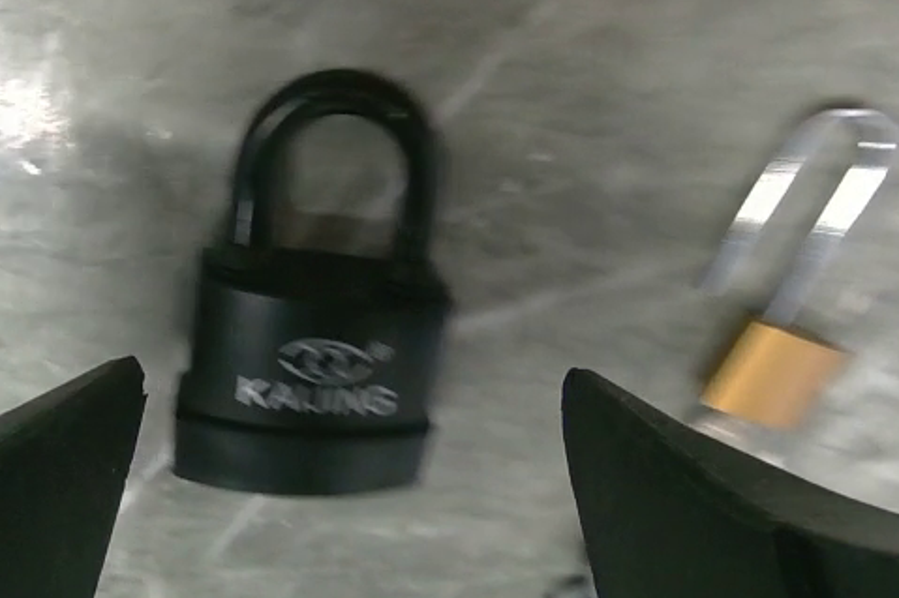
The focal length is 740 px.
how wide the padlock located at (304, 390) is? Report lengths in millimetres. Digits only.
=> 52
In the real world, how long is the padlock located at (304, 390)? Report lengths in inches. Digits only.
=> 3.5
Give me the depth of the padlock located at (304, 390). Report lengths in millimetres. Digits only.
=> 150
